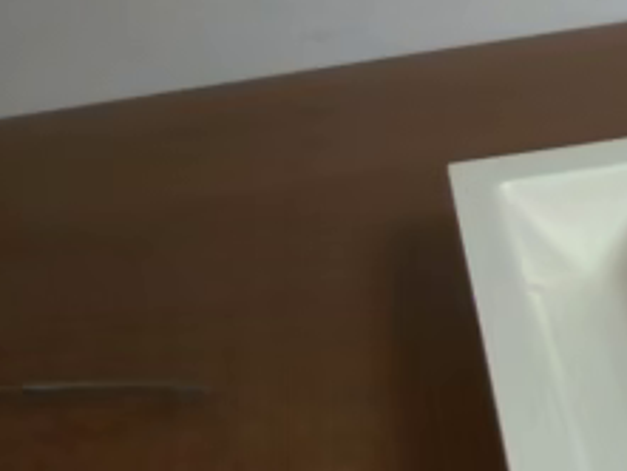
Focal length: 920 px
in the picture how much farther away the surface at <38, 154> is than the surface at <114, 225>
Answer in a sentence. With the surface at <114, 225> set to zero depth, the surface at <38, 154> sits at 9.3 cm.
